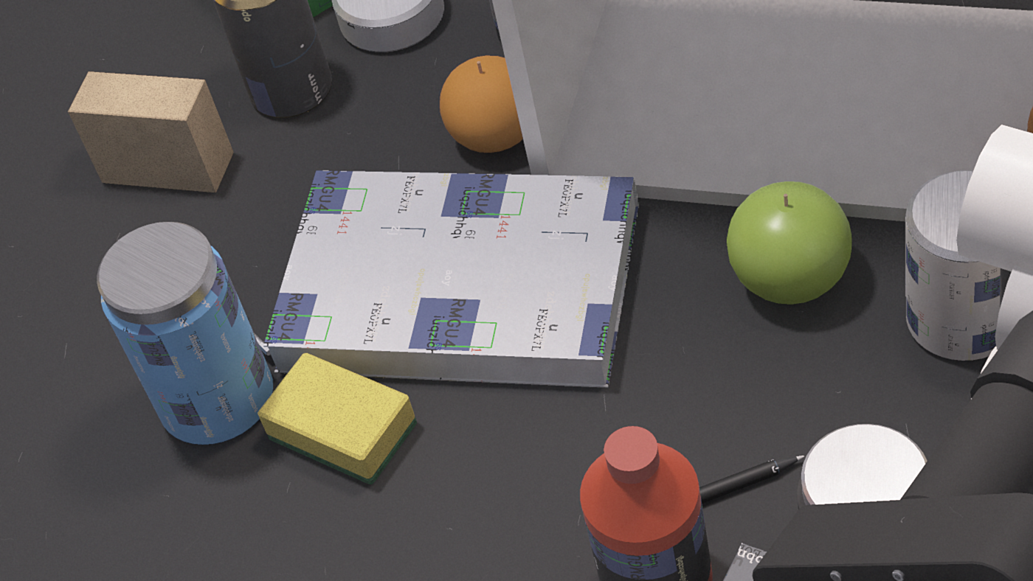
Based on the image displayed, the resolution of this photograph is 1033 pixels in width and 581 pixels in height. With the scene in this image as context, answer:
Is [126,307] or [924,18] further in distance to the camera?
[924,18]

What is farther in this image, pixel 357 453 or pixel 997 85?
pixel 997 85

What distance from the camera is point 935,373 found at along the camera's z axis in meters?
1.26

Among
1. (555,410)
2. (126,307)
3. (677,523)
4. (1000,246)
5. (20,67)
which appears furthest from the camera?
(20,67)

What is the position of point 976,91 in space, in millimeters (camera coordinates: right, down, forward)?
(328, -142, 1392)

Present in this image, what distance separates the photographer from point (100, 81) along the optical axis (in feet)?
4.74

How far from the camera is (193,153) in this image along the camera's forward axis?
1434 mm

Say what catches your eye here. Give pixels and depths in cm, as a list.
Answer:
- sponge (338, 418): 127.7 cm
- book (459, 276): 133.7 cm

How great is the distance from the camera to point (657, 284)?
4.414ft

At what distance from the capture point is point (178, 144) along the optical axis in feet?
4.69

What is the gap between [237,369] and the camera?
1.28 m

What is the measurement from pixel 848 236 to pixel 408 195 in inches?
12.45

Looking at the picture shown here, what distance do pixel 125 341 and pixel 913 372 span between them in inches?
19.93

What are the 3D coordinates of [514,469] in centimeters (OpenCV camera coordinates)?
(-0.1, 11.6, 126.8)

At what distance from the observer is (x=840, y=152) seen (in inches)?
54.17

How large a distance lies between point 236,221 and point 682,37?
361 mm

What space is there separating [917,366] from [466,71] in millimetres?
390

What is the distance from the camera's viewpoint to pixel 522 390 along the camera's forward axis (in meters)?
1.31
